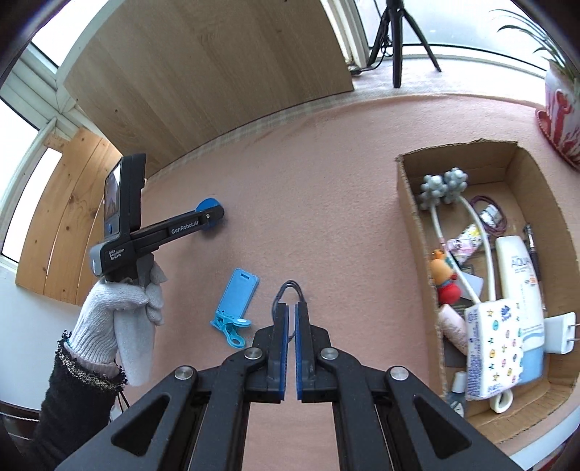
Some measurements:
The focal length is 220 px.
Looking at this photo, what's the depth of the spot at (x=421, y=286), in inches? 7.2 inches
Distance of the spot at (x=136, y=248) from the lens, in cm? 17.9 centimetres
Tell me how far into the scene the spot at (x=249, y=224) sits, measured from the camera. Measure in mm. 298 millimetres
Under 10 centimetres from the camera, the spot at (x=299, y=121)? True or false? false
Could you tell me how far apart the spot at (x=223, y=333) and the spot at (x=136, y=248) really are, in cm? 14.5 centimetres
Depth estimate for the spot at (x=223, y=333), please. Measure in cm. 25.4 centimetres
